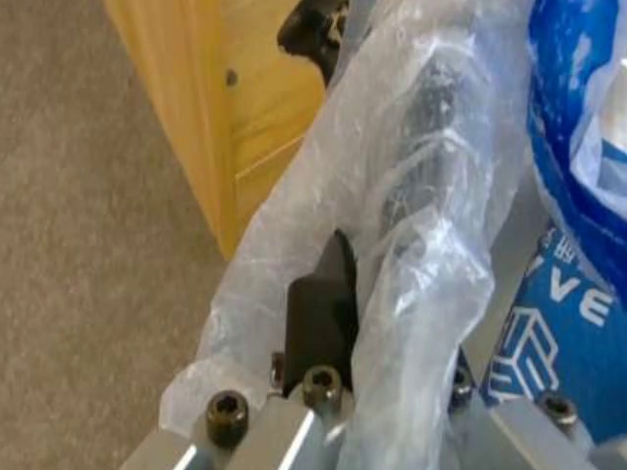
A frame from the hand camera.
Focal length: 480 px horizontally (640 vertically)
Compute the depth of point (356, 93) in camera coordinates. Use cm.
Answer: 13.9 cm
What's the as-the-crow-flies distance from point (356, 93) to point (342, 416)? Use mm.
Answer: 73 mm
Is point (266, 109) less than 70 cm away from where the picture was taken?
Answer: yes
